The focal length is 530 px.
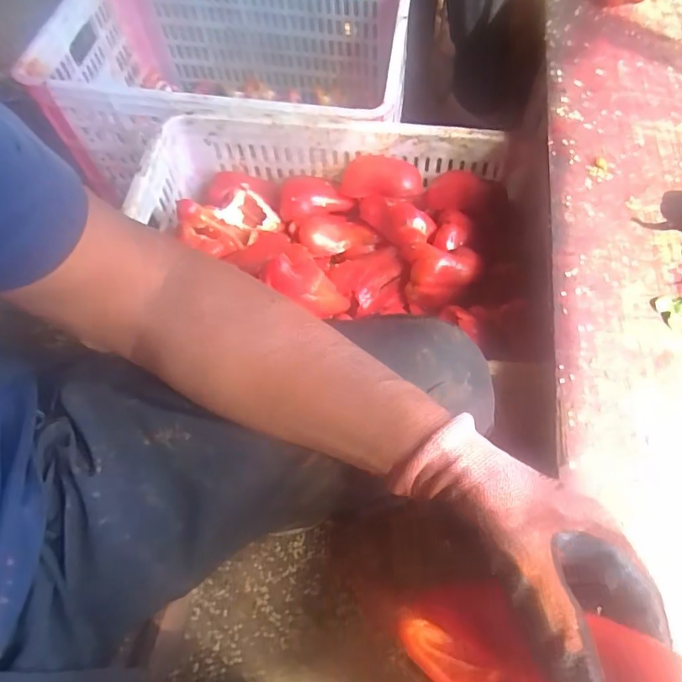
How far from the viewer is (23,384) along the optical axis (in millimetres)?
377

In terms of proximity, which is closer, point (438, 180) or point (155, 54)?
point (438, 180)

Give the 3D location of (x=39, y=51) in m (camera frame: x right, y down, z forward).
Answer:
(-0.441, -0.431, 0.835)

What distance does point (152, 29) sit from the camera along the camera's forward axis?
1.018 meters

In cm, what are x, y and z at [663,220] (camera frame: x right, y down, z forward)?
(34.2, -12.8, 51.7)

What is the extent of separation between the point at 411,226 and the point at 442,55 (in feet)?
2.124

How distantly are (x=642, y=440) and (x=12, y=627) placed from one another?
45.0 centimetres

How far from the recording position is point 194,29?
1.020 m

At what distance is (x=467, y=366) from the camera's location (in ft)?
1.188

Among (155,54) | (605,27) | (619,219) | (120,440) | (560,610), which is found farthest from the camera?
(155,54)

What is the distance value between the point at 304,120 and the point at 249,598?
62.3 cm

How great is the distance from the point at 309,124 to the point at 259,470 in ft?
1.628

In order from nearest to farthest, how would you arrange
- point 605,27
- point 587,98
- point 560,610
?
point 560,610 < point 587,98 < point 605,27

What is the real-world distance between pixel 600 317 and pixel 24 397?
1.510 ft

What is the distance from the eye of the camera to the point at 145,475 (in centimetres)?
38.3

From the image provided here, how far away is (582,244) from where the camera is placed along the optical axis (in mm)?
508

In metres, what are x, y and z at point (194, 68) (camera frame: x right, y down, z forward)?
(-0.280, -0.536, 1.066)

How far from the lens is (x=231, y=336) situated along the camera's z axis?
12.50 inches

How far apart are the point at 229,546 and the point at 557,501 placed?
0.251 meters

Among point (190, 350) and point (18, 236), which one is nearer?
point (18, 236)

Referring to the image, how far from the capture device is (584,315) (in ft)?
1.546

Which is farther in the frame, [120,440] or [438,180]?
[438,180]

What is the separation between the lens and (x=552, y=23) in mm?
684
